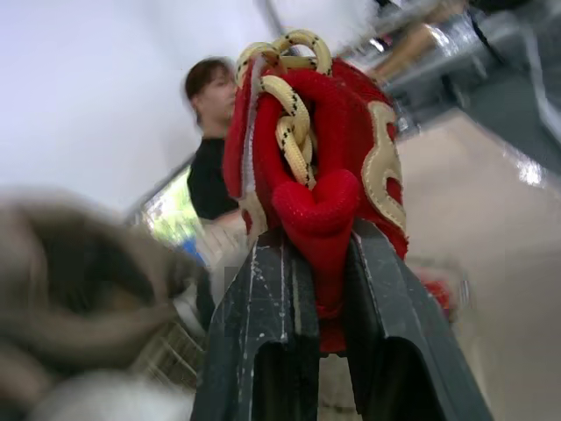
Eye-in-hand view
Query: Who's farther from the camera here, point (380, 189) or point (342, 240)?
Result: point (380, 189)
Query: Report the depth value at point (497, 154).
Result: about 48.0 centimeters
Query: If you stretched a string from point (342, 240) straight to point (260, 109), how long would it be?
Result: about 4.2 centimeters
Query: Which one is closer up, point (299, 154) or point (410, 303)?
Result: point (410, 303)
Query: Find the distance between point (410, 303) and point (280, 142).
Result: about 4.8 centimeters
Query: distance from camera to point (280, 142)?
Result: about 8.6 centimeters
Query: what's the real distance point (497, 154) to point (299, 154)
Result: about 49.7 centimeters
